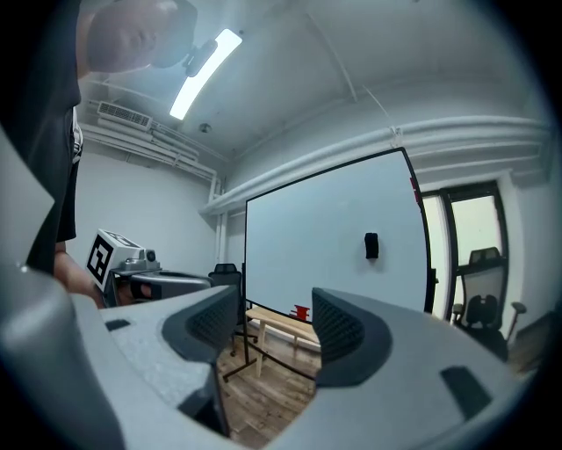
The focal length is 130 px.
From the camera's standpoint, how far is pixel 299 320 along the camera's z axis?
70.8 centimetres

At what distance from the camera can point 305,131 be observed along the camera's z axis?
69.06 inches

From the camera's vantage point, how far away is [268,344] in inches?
55.08

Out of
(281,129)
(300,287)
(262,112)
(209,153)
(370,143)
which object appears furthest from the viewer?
(209,153)

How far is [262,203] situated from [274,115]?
5.744 ft

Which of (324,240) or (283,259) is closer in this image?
(324,240)

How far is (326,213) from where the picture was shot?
0.74 metres

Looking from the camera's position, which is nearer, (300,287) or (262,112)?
(300,287)

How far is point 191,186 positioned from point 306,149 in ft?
7.42

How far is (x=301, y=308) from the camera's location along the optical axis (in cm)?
72.5

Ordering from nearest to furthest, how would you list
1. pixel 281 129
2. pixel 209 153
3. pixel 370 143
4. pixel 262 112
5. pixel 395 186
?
pixel 395 186, pixel 370 143, pixel 262 112, pixel 281 129, pixel 209 153

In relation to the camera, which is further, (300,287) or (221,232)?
(221,232)

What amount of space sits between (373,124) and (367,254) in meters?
1.66

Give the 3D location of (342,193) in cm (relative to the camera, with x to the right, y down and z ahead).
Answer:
(35.1, -16.7, 69.1)

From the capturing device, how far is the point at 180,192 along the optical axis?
2.18 metres

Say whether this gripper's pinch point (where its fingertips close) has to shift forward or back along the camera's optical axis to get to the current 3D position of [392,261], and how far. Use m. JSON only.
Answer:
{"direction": "forward", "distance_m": 0.380}

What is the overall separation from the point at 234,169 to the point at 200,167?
2.392ft

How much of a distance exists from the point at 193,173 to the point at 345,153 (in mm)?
2582

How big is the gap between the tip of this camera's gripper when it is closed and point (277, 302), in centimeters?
88.6

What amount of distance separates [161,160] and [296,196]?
8.061ft

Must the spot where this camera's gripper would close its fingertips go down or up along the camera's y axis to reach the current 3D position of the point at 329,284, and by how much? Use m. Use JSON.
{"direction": "down", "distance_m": 0.274}

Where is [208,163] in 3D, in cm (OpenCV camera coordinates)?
(-147.1, -124.8, 244.6)

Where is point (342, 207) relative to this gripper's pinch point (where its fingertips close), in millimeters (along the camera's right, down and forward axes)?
(350, -140, 576)

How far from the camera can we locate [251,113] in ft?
5.79

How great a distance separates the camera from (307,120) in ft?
5.75

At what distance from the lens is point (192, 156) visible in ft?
6.78

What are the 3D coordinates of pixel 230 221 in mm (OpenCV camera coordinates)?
(-942, -34, 2483)
